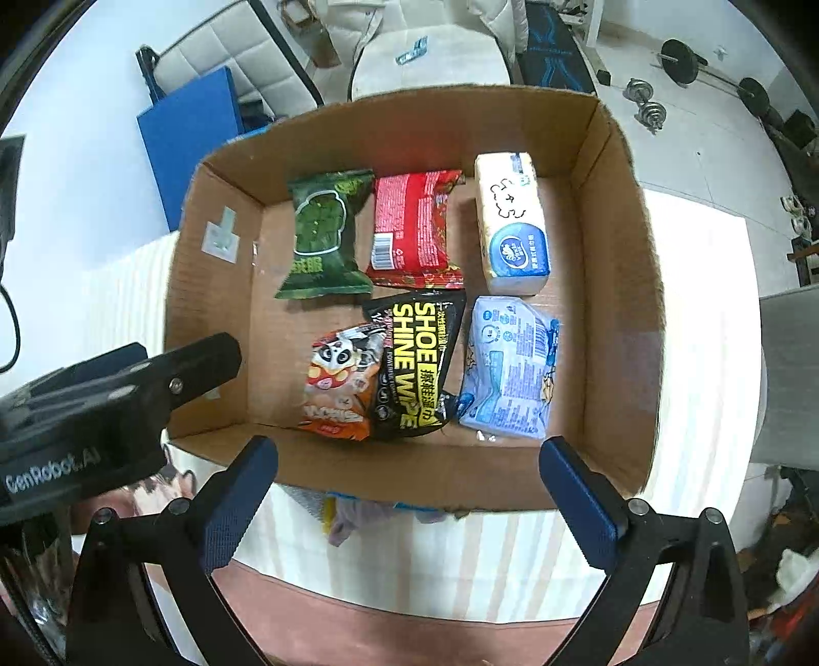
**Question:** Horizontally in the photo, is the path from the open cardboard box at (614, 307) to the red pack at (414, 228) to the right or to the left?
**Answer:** left

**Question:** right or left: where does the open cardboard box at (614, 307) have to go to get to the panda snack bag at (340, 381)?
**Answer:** left

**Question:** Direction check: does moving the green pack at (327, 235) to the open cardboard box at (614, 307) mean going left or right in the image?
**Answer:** right

